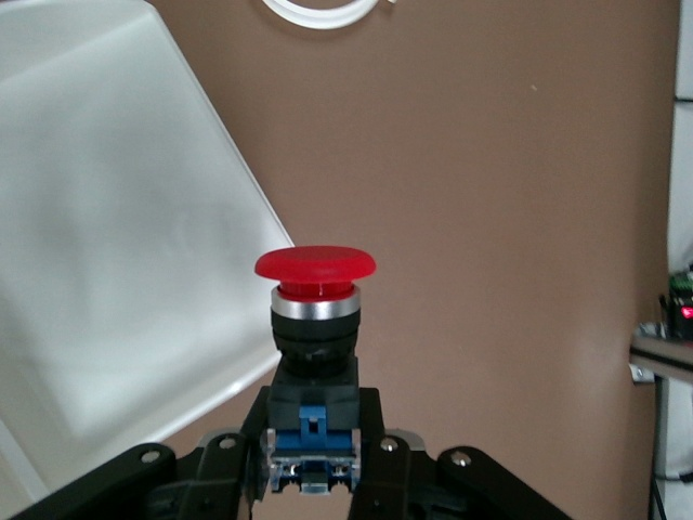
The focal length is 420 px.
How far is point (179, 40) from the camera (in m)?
0.43
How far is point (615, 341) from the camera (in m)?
0.54
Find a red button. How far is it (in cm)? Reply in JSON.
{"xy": [314, 273], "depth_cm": 12.4}
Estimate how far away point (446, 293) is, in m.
0.50
